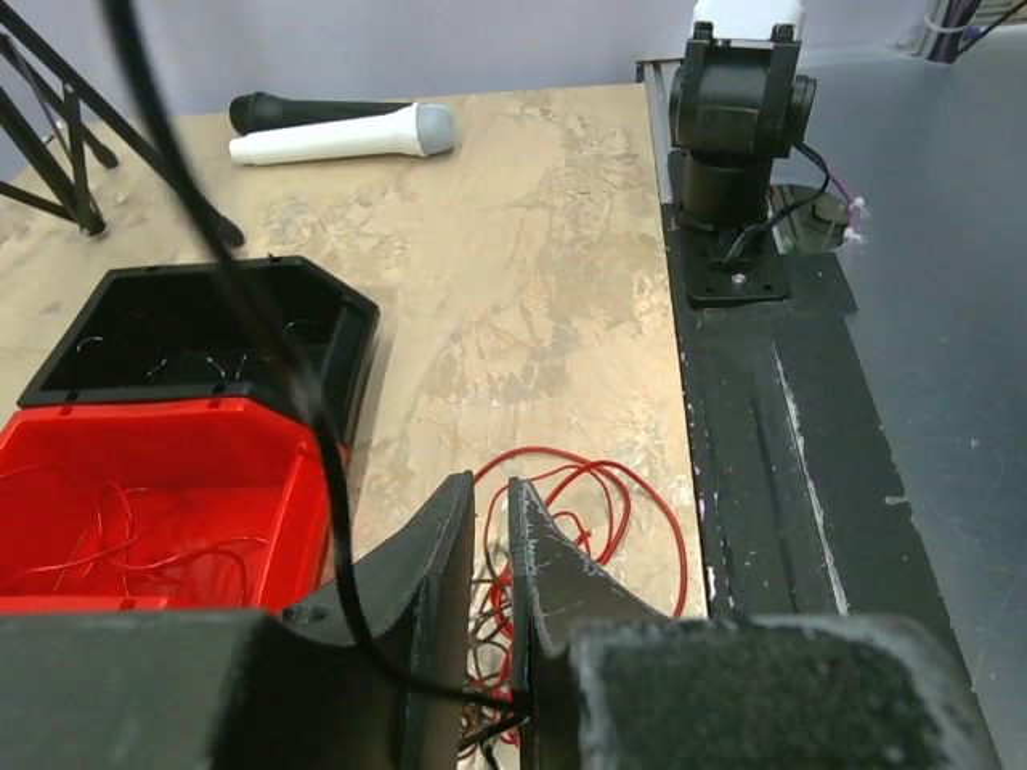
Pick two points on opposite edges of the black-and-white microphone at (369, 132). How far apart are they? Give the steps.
True span: about 23.5 cm
Edges: (231, 139), (455, 128)
Span in pixels = sqrt((455 - 231)^2 + (139 - 128)^2) = 224 px
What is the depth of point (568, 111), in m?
0.659
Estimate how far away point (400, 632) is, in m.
0.066
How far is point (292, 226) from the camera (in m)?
0.573
